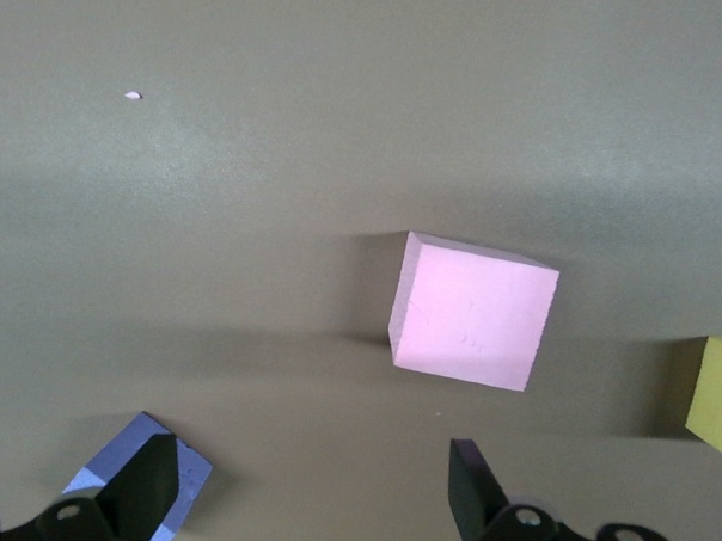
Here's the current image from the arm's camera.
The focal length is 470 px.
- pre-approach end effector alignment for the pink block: right 68mm and up 48mm
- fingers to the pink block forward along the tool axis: 51mm
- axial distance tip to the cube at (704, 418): 101mm
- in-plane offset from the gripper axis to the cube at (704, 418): right 220mm and down 23mm
